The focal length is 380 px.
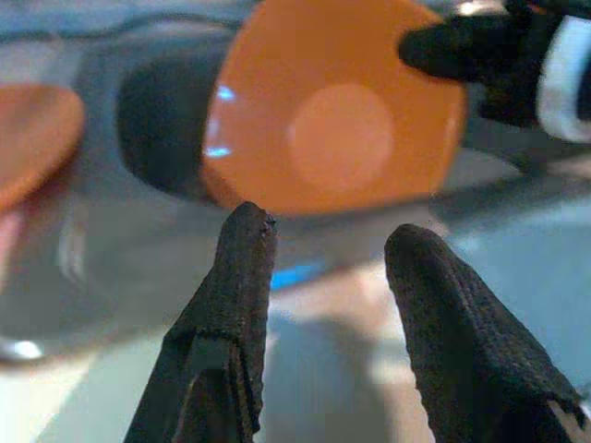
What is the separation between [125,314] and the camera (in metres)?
0.125

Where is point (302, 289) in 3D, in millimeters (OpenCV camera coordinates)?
(1, 23, 135)

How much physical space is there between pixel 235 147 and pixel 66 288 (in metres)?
0.229

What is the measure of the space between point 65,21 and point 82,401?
1.625 ft

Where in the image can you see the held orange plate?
(332, 119)

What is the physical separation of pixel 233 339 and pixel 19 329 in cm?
10.1

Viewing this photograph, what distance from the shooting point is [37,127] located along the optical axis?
0.731 ft

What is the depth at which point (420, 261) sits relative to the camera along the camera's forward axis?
0.277 feet

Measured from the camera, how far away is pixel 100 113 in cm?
28.1

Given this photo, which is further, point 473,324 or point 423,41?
point 423,41

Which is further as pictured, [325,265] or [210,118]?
[210,118]

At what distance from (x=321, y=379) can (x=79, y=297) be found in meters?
0.089

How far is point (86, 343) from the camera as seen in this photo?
0.117 m

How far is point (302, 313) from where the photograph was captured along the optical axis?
12.8 cm

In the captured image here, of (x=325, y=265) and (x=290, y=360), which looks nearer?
(x=290, y=360)

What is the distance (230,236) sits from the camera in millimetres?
87

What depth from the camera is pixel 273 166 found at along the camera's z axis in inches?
13.35

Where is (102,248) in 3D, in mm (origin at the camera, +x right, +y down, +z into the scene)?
(-81, 10, 151)
